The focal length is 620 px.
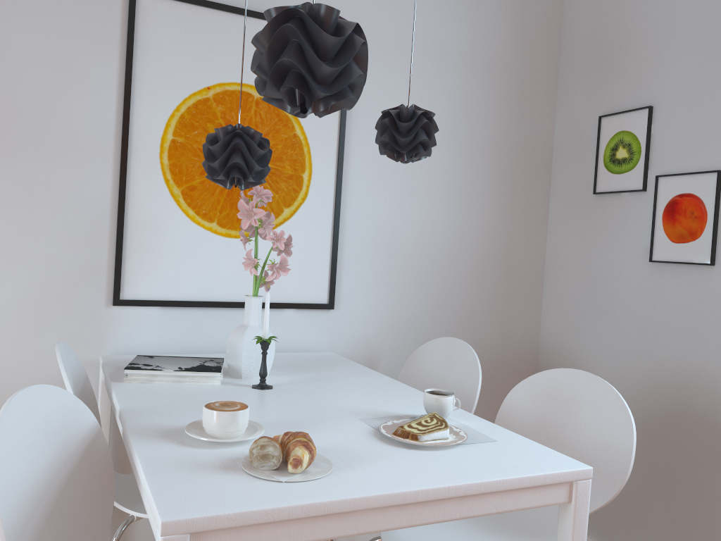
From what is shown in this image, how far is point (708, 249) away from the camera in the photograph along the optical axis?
2128mm

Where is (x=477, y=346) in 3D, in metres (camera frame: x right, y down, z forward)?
(0.59, 0.36, 2.71)

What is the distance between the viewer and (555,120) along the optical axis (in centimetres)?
282

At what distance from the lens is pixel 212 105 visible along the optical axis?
2164 mm

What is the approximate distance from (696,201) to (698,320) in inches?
16.3

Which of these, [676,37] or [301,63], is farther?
[676,37]

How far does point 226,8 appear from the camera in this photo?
216 centimetres

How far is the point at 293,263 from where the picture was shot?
232cm

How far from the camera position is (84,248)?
2.02 metres

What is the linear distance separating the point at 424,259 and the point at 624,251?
2.55ft

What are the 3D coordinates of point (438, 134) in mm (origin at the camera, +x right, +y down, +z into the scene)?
(397, -532, 2566)

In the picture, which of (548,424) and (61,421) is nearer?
(61,421)

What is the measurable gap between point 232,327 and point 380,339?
61cm

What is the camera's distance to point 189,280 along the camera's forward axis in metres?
2.16

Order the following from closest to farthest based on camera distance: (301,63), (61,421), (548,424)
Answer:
(61,421)
(301,63)
(548,424)

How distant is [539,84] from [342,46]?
1.54m

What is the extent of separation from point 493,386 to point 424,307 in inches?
20.2

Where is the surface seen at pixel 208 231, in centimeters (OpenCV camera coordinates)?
(-46, -11, 218)

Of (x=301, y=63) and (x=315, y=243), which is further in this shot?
(x=315, y=243)

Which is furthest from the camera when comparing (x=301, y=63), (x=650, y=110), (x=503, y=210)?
(x=503, y=210)

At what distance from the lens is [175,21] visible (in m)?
2.10

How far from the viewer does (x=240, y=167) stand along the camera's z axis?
1.49 meters

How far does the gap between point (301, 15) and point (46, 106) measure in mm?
948
